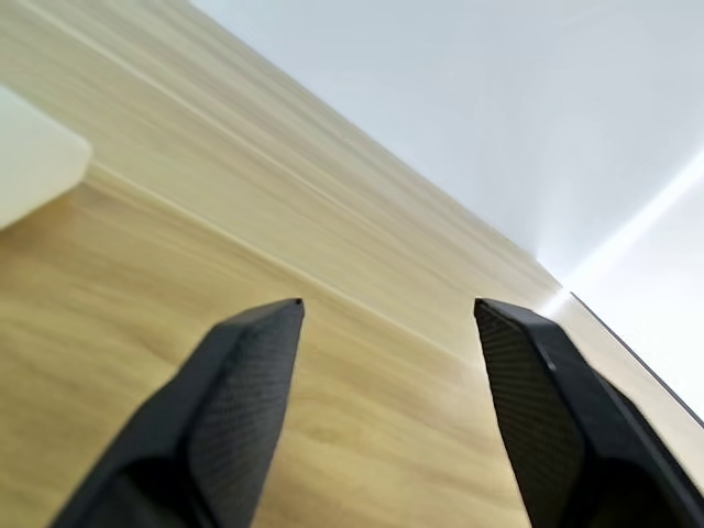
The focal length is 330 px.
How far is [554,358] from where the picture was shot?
6.4 cm

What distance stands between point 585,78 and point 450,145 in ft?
0.709

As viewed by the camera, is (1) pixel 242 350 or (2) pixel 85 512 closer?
(2) pixel 85 512

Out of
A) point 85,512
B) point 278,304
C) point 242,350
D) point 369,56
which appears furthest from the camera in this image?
point 369,56

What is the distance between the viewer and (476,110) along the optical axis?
20.38 inches

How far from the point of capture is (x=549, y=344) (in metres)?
0.067

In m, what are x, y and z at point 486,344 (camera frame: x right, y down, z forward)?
(0.035, 0.017, 0.093)

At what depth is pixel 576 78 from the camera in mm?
502

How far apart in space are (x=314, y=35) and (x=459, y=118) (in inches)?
9.50

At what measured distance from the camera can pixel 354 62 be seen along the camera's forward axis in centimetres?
47.5

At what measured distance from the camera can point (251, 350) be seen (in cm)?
6.8

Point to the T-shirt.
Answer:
[32, 158]

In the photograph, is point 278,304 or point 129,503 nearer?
point 129,503

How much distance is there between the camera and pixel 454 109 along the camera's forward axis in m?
0.514

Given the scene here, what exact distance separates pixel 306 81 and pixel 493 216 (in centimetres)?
39.2

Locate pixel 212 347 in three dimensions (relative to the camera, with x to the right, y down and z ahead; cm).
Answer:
(-2.9, 1.3, 6.5)

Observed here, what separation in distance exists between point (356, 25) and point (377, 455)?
52.4 cm

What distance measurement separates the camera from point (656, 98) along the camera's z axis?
0.520 meters
